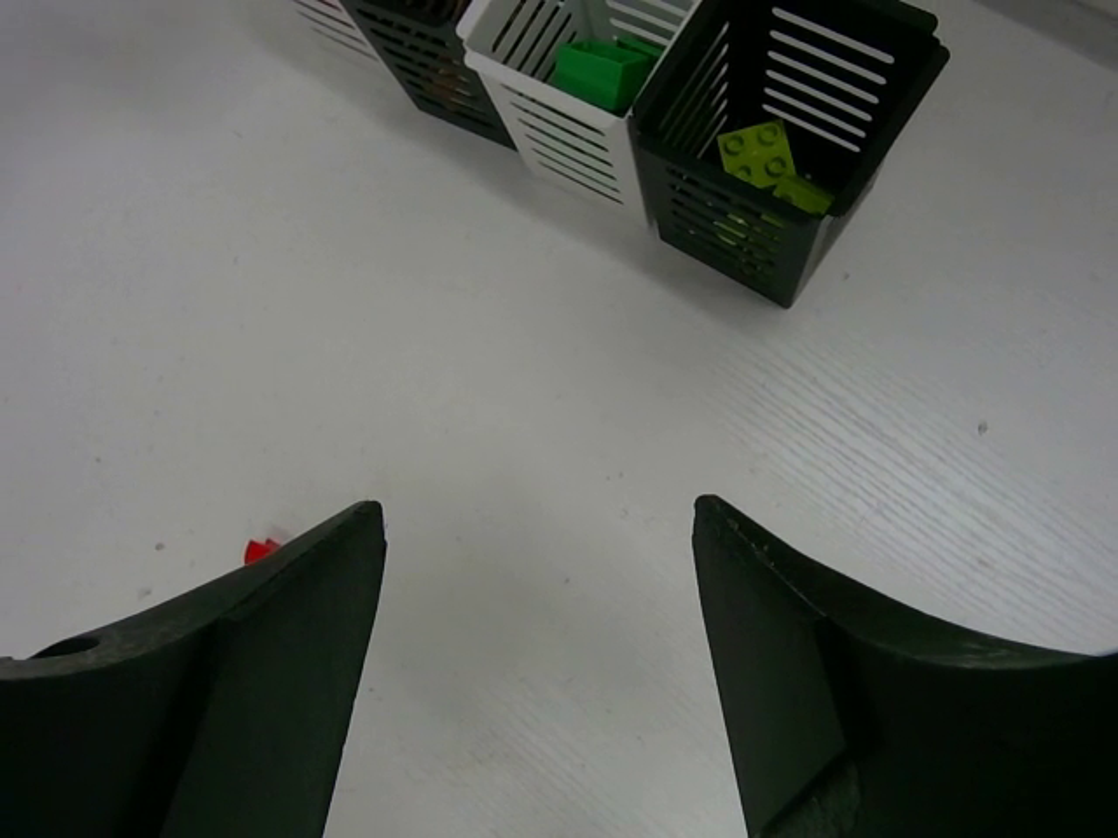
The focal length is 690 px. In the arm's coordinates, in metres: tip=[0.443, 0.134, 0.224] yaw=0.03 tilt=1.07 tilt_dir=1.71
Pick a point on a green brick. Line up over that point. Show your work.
Green brick: pixel (603, 70)
Where the gripper would land: (634, 534)
Error right in the image ≈ 0.003 m
Error up in the image ≈ 0.194 m
Image right, in the arm's axes = (cos(yaw), sin(yaw)) = (cos(0.03), sin(0.03)) = (1.000, 0.030)
Image up, in the arm's axes = (-sin(yaw), cos(yaw)) = (-0.030, 1.000)
Move = error right × image right + error up × image up = 0.003 × (1.000, 0.030) + 0.194 × (-0.030, 1.000) = (-0.003, 0.194) m
Target = tip + move = (0.443, 0.134) + (-0.003, 0.194) = (0.440, 0.328) m
Distance to move = √((-0.003)² + 0.194²) = 0.194 m
Already lined up (within 0.02 m)? 0.194 ≥ 0.02, so no
